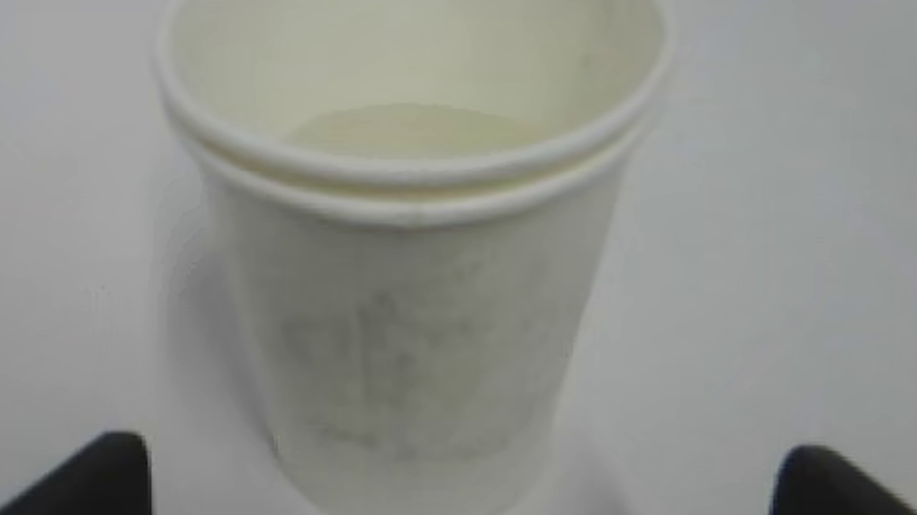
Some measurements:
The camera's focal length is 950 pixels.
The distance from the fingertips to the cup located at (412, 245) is 3.4cm.
